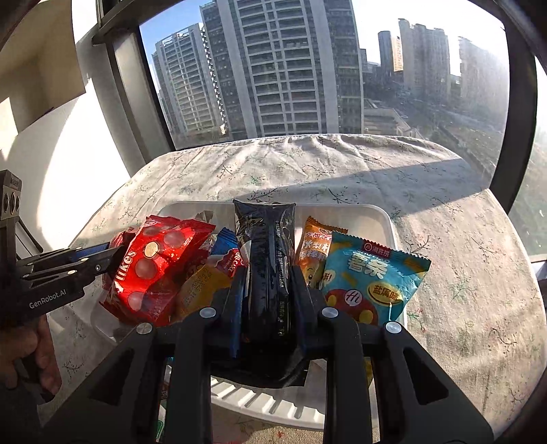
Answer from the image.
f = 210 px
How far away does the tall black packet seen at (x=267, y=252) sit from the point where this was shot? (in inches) 4.3 inches
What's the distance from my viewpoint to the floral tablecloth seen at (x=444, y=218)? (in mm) 205 millimeters
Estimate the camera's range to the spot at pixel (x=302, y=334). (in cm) 6.9 centimeters
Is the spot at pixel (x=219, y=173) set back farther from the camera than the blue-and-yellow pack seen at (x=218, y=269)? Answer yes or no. yes
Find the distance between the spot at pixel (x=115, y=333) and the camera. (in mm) 163 millimeters
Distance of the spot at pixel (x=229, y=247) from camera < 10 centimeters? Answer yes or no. no
